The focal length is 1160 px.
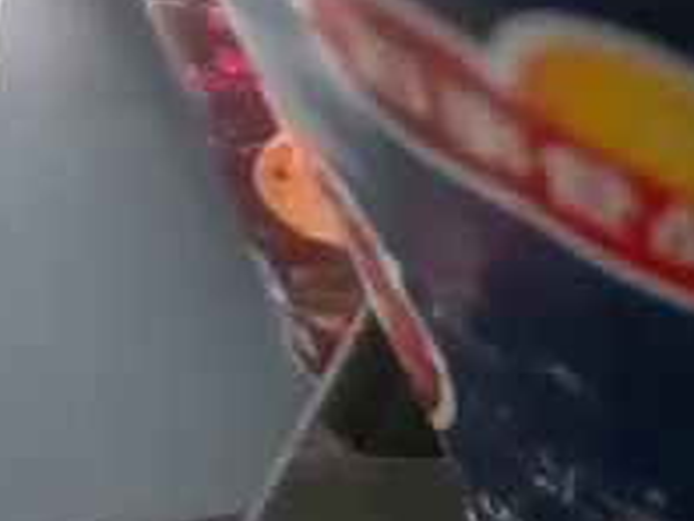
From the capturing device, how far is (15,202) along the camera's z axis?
1.128 feet

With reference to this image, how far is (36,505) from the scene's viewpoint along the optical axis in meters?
0.288

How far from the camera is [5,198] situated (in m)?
0.345

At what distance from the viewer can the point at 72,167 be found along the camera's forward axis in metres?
0.348
